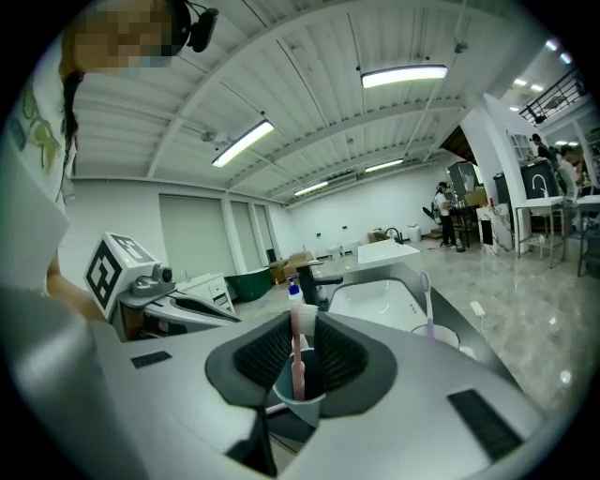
Give the 3D distance separating the point at (227, 153) and the point at (408, 148). [cm] 447 cm
What depth does the camera see the point at (375, 166) at? [cm] 376 cm
Along the camera's viewing axis, how much farther is the point at (408, 148) than the point at (227, 153)? [cm] 116 cm
What is the depth value of the point at (311, 279)? [cm] 50 cm
how far apart the point at (405, 164) and the point at (197, 226)
[cm] 657 cm
